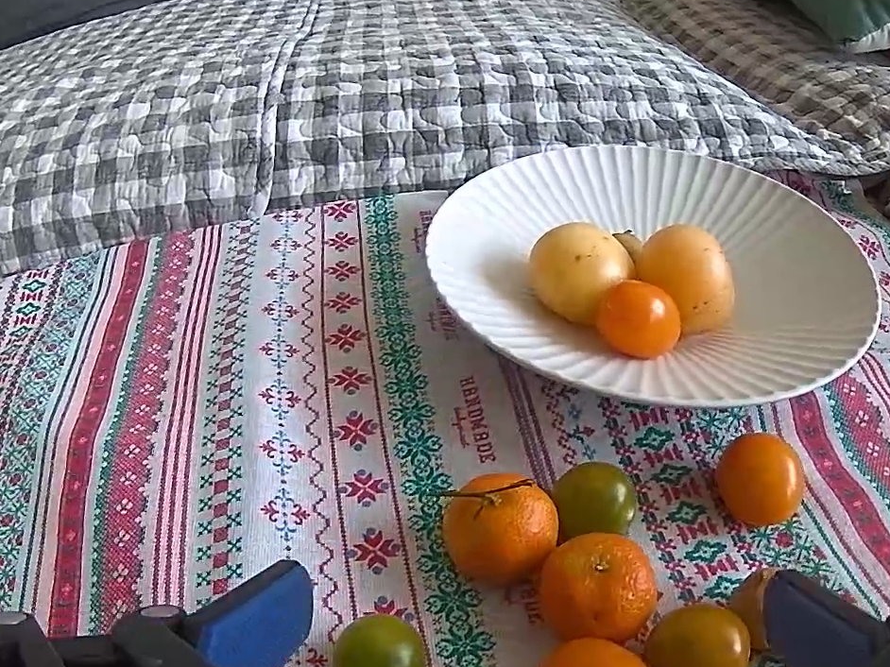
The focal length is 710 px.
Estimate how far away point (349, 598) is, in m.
0.23
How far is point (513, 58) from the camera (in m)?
0.44
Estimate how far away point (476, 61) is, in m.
0.44
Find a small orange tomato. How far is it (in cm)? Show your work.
Location: (638, 318)
Opposite edges: (598, 307), (680, 334)
Apparent size = sqrt((680 - 598)**2 + (334 - 307)**2) = 86 px
Actual size ~ 3.7 cm
Distance from the camera = focal length * actual size / apparent size = 710 * 3.7 / 86 = 30.5 cm
